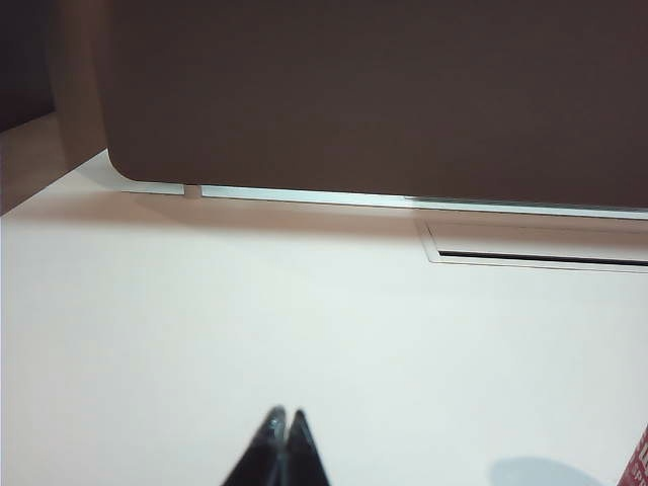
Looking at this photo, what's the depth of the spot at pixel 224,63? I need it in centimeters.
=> 53.0 cm
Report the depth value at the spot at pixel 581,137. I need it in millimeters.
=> 570 mm
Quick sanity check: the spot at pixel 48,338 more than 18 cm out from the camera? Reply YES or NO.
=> YES
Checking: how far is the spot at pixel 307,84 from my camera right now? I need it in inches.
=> 21.3 in
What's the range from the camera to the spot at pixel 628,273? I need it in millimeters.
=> 507 mm
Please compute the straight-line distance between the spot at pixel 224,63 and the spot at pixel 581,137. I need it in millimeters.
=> 440 mm
